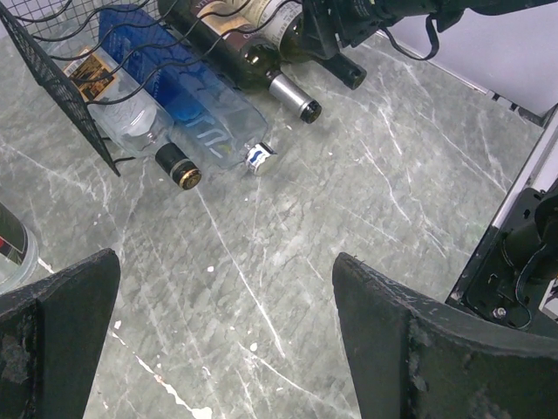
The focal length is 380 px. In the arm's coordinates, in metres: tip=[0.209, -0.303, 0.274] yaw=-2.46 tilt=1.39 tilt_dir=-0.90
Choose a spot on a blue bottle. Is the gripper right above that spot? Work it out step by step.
Blue bottle: pixel (221, 122)
Going straight down, the gripper lands at: (214, 355)
Error right in the picture ≈ -0.005 m
Error up in the picture ≈ 0.229 m
Picture right, in the arm's axes = (cos(yaw), sin(yaw)) = (cos(-2.46), sin(-2.46)) = (-0.777, -0.630)
Picture up, in the arm's axes = (-sin(yaw), cos(yaw)) = (0.630, -0.777)
Move = error right × picture right + error up × picture up = -0.005 × (-0.777, -0.630) + 0.229 × (0.630, -0.777) = (0.148, -0.175) m
New position = tip + move = (0.209, -0.303) + (0.148, -0.175) = (0.357, -0.478) m
Distance to move = √(0.148² + (-0.175)²) = 0.229 m
Lined up (within 0.02 m)? 0.229 ≥ 0.02, so no
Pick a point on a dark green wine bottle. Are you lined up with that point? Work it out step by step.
Dark green wine bottle: pixel (242, 56)
Going straight down, the gripper lands at: (214, 355)
Error right in the picture ≈ 0.018 m
Error up in the picture ≈ 0.350 m
Picture right, in the arm's axes = (cos(yaw), sin(yaw)) = (cos(-2.46), sin(-2.46)) = (-0.777, -0.630)
Picture up, in the arm's axes = (-sin(yaw), cos(yaw)) = (0.630, -0.777)
Move = error right × picture right + error up × picture up = 0.018 × (-0.777, -0.630) + 0.350 × (0.630, -0.777) = (0.207, -0.283) m
New position = tip + move = (0.209, -0.303) + (0.207, -0.283) = (0.416, -0.586) m
Distance to move = √(0.207² + (-0.283)²) = 0.351 m
Lined up (within 0.02 m)? 0.351 ≥ 0.02, so no
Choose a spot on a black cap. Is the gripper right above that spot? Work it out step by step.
Black cap: pixel (171, 157)
Going straight down, the gripper lands at: (214, 355)
Error right in the picture ≈ -0.057 m
Error up in the picture ≈ 0.190 m
Picture right, in the arm's axes = (cos(yaw), sin(yaw)) = (cos(-2.46), sin(-2.46)) = (-0.777, -0.630)
Picture up, in the arm's axes = (-sin(yaw), cos(yaw)) = (0.630, -0.777)
Move = error right × picture right + error up × picture up = -0.057 × (-0.777, -0.630) + 0.190 × (0.630, -0.777) = (0.164, -0.112) m
New position = tip + move = (0.209, -0.303) + (0.164, -0.112) = (0.373, -0.415) m
Distance to move = √(0.164² + (-0.112)²) = 0.199 m
Lined up (within 0.02 m)? 0.199 ≥ 0.02, so no
